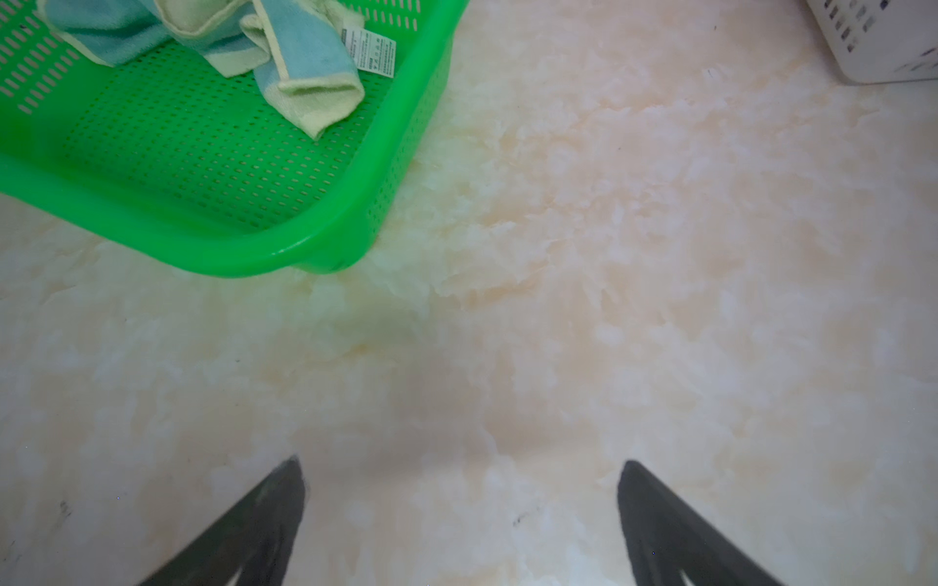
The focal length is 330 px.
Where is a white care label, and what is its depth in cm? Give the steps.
Location: (375, 51)
Endpoints: (364, 71), (374, 33)
Size in the image = √((374 - 364)² + (71 - 33)²) = 39 px
Actual size ≈ 3.0 cm
Depth = focal length · actual size / size in the image = 330 · 3.0 / 39 = 25.4 cm
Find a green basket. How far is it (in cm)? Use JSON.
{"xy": [152, 222], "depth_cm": 13.4}
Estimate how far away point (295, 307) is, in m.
0.22
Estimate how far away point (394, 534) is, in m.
0.18
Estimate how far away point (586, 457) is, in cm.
18.2
